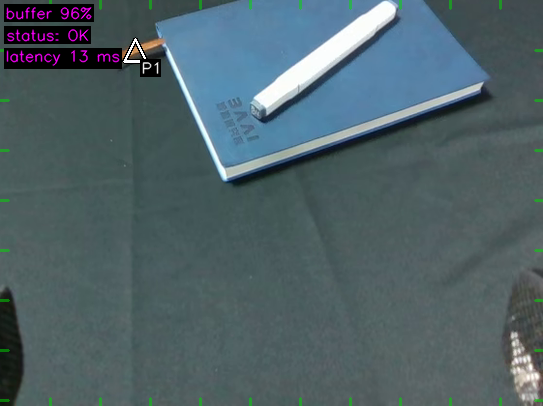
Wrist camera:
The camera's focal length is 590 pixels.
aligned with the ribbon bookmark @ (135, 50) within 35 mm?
no
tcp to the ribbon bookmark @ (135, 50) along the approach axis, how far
358 mm
